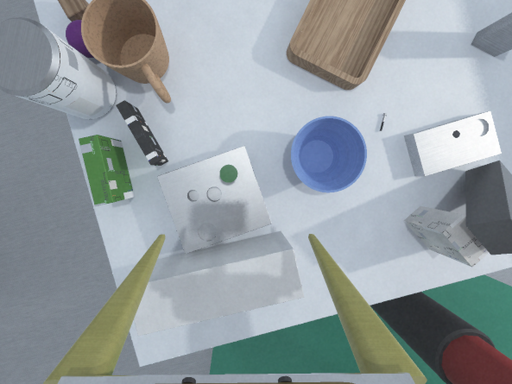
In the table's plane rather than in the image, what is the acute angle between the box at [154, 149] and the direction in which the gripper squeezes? 60°
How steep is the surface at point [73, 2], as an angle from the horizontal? 0°
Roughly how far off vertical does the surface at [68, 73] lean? 0°
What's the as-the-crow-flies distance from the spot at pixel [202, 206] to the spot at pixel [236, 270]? 3.7 in
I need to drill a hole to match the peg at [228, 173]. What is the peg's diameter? 0.9 in
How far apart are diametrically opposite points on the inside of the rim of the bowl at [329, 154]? 3.6 in
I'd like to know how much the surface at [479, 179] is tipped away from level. 90°
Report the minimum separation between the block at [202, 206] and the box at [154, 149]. 0.6 in
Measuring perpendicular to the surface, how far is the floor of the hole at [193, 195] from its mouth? 0.5 in
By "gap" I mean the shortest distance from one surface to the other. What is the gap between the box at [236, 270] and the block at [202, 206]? 0.2 in
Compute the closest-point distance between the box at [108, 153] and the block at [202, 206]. 1.8 in
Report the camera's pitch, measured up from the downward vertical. 7°
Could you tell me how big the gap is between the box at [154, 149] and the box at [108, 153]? 1.2 in
